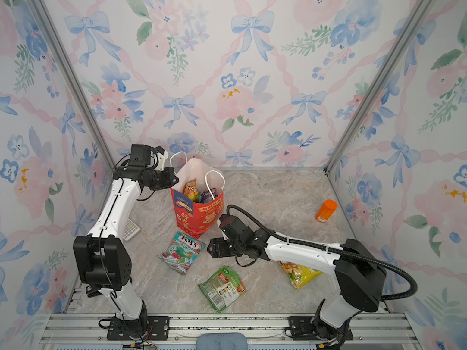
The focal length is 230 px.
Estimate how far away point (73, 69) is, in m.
0.863
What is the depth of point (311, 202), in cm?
109.6
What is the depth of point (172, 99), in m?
0.975
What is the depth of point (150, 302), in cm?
80.9
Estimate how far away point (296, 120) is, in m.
1.046
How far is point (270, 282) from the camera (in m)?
0.857
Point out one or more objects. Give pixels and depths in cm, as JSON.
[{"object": "green snack bag barcode", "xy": [224, 287], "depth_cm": 82.9}, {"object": "white scientific calculator", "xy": [131, 229], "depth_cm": 97.9}]
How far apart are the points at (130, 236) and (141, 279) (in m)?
0.193
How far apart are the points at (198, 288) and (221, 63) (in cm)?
85.7
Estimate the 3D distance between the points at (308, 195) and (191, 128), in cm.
66.7
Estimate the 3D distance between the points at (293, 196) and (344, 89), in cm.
50.4
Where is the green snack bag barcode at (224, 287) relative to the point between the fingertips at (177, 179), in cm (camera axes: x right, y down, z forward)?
17.5, 39.9, -2.9
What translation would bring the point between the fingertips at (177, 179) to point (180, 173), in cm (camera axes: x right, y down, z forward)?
0.7, -2.5, 0.9
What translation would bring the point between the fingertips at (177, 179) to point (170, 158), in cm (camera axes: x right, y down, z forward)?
-1.7, -7.1, -6.1
